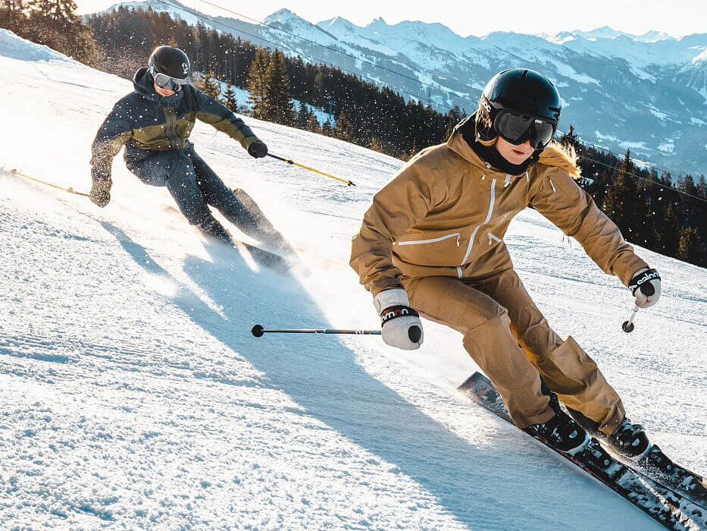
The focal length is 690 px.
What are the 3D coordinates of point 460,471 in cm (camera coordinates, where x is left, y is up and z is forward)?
(-39, -75, 250)

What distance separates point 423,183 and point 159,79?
410 cm

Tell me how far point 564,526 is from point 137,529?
130cm

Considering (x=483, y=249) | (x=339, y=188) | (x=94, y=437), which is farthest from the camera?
(x=339, y=188)

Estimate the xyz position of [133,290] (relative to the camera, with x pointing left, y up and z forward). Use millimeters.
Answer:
(1201, -142, 4167)

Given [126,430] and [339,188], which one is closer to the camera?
[126,430]

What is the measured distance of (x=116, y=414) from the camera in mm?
2515

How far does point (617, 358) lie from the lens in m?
4.46

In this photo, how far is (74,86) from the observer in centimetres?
1882

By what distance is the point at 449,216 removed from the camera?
3115 mm

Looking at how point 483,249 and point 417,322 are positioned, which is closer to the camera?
point 417,322

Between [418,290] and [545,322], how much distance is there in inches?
24.6

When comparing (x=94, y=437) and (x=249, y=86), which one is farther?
(x=249, y=86)

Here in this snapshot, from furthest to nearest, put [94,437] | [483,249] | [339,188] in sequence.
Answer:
[339,188]
[483,249]
[94,437]

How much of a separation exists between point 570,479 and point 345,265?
3.27 metres

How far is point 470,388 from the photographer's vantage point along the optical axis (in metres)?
3.31

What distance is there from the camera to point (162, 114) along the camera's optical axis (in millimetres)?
6565

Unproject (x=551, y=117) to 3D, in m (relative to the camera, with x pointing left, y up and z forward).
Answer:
(-0.87, 0.66, 2.96)

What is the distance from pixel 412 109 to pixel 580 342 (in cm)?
6924

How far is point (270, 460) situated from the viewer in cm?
235

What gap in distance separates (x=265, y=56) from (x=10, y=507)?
2742 inches

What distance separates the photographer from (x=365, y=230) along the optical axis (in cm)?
303

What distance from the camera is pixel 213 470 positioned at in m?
2.22
